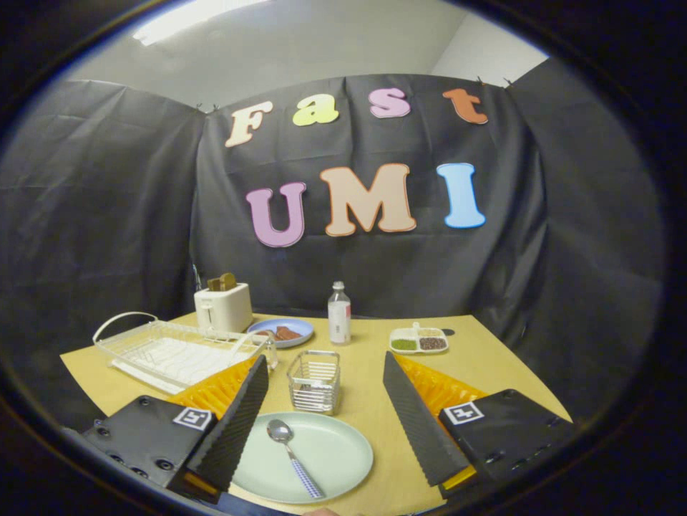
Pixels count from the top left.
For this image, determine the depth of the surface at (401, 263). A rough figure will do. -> approx. 88cm
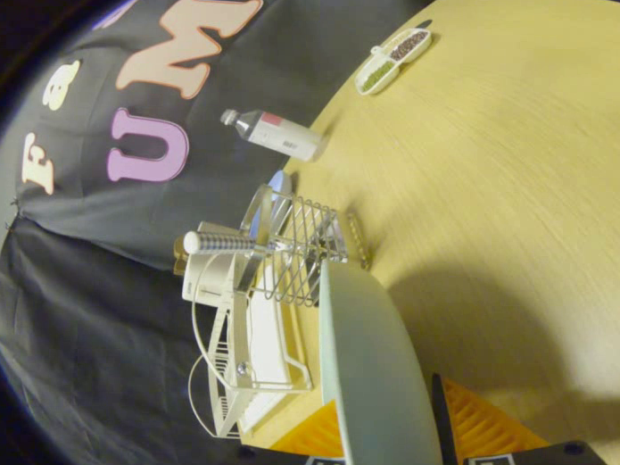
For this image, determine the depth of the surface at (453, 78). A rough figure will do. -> approx. 24cm
